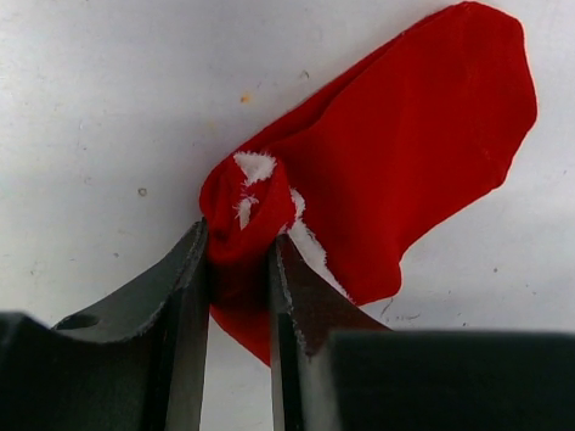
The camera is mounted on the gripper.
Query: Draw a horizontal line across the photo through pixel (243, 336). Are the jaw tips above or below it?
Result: Above.
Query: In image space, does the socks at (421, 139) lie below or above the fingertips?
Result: Above.
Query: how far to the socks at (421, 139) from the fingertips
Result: About 0.077 m.
